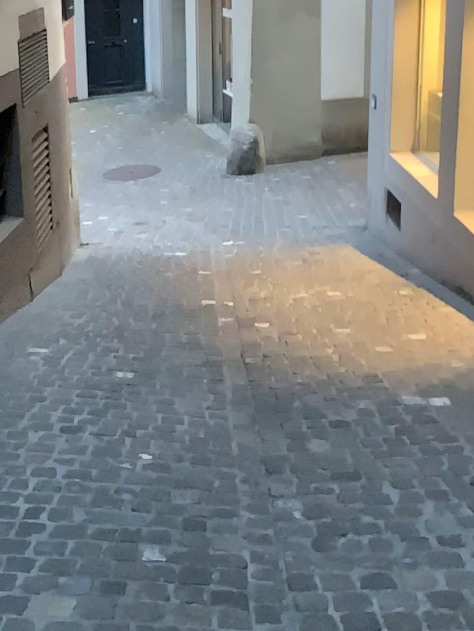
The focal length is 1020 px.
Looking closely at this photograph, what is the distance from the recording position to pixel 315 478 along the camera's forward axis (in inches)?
139

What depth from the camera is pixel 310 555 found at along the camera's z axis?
2.97m

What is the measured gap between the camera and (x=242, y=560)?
9.62ft

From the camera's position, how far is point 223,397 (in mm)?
4407

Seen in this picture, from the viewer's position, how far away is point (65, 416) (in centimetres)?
401

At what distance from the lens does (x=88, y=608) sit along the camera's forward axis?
262 centimetres

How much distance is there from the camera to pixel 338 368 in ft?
15.8

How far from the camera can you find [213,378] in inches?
185

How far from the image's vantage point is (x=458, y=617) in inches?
104
